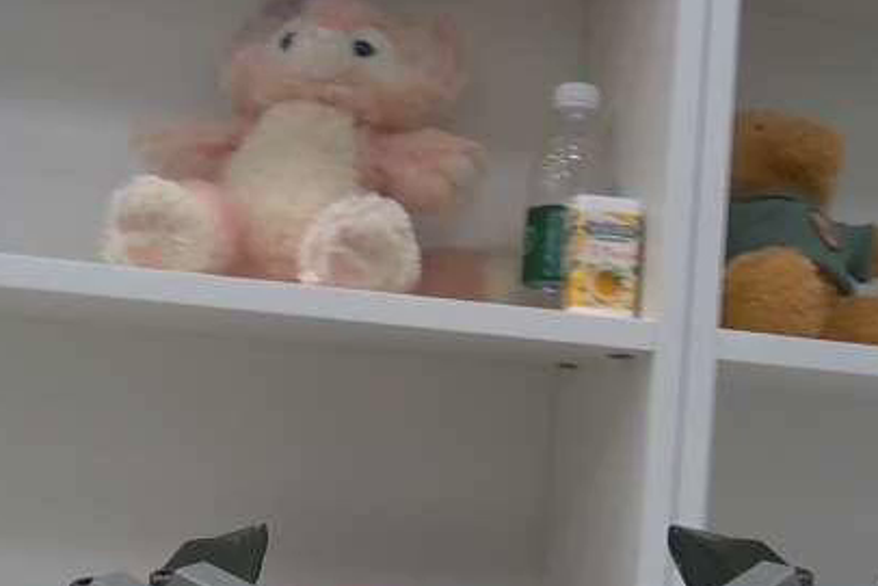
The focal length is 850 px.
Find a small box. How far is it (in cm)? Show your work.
Location: (604, 228)
Opposite edges: (564, 253), (640, 258)
Size in the image = √((640 − 564)² + (258 − 253)²) = 76 px
Actual size ≈ 4.7 cm
Distance = focal length × actual size ÷ size in the image = 850 × 4.7 ÷ 76 = 52.6 cm
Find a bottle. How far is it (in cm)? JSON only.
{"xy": [565, 167], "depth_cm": 59.7}
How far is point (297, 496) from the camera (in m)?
0.705
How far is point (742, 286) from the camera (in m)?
0.525
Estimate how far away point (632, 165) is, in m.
0.575
